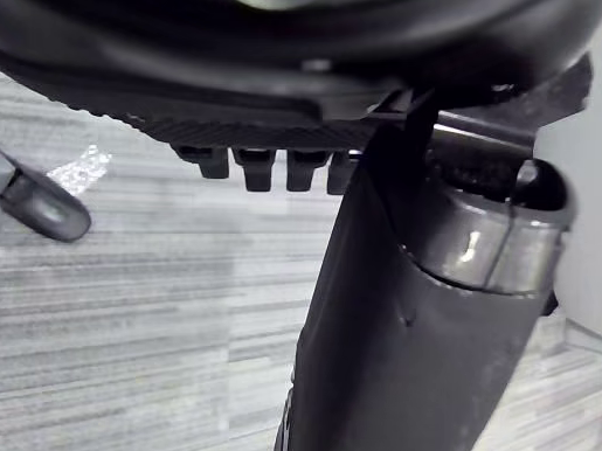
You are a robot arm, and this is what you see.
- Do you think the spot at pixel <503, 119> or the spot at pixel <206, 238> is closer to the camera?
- the spot at pixel <503, 119>
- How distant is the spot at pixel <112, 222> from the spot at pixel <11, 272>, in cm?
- 14.6 centimetres
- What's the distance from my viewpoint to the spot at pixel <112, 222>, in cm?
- 53.7 centimetres
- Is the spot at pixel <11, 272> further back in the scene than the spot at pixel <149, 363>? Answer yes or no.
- no
